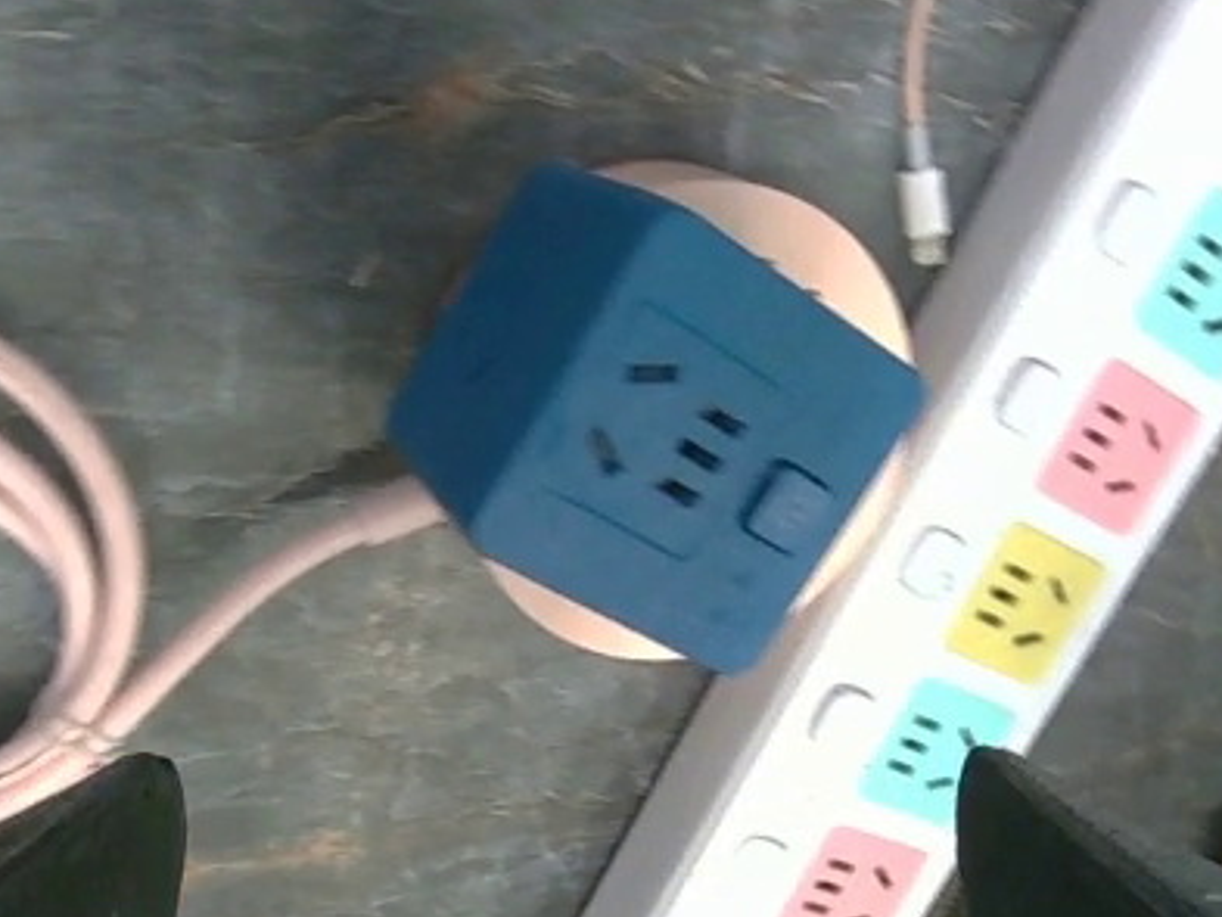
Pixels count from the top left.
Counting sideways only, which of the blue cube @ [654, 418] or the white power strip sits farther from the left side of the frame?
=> the white power strip
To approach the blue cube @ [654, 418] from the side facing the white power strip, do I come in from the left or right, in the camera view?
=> right
